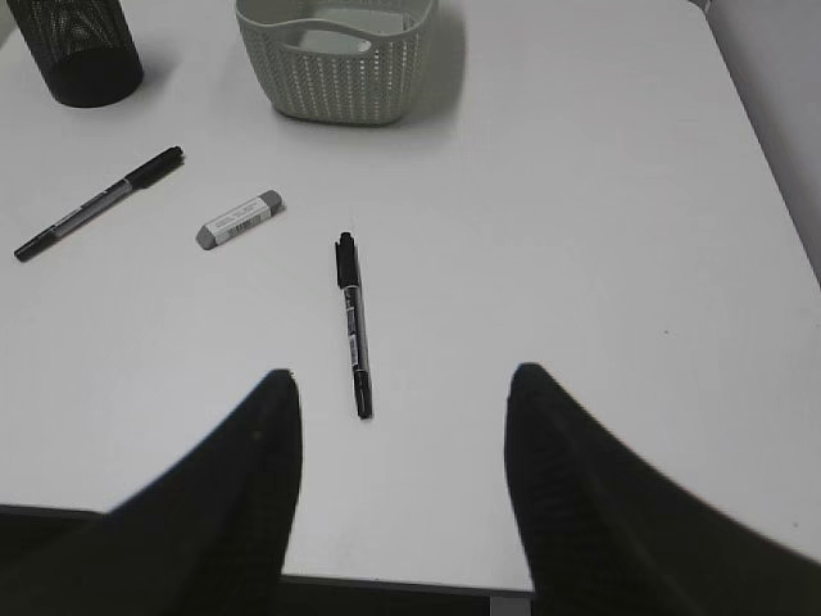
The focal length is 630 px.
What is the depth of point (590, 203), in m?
0.477
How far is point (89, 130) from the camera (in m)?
0.512
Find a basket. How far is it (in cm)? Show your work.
Position in the image: (336, 77)
Edge pixels: (252, 63), (427, 63)
Apparent span = 427 - 252 = 175 px
Real span ~ 13.6 cm
Distance from the camera = focal length * real span / apparent span = 630 * 13.6 / 175 = 49.0 cm
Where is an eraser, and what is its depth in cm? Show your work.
Position in the image: (240, 218)
Edge pixels: (197, 243), (282, 196)
Apparent span = sqrt((282 - 197)**2 + (243 - 196)**2) = 97 px
Real span ~ 6.8 cm
Distance from the camera = focal length * real span / apparent span = 630 * 6.8 / 97 = 44.2 cm
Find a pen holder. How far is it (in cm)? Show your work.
Position in the image: (77, 53)
Edge pixels: (35, 60), (127, 27)
Apparent span = sqrt((127 - 35)**2 + (60 - 27)**2) = 98 px
Real span ~ 7.5 cm
Distance from the camera = focal length * real span / apparent span = 630 * 7.5 / 98 = 48.2 cm
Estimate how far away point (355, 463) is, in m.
0.347
